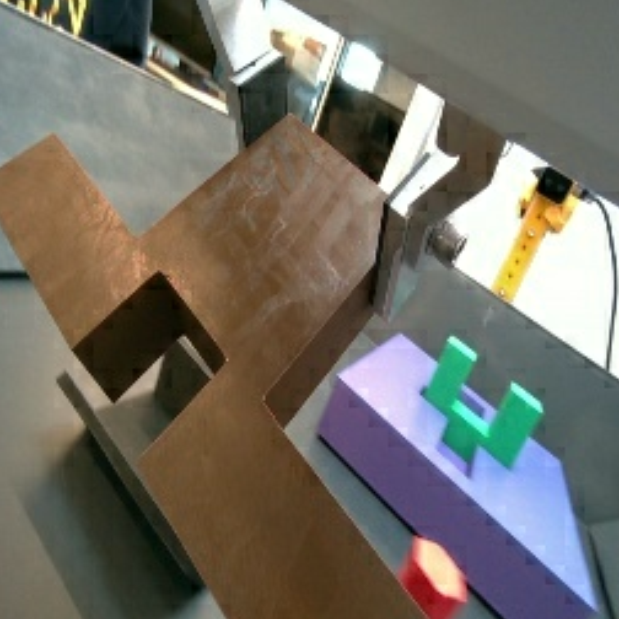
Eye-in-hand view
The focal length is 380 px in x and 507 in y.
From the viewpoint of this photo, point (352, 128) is 2565 mm away.
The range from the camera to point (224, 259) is 122 mm.
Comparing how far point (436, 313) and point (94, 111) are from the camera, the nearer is point (94, 111).
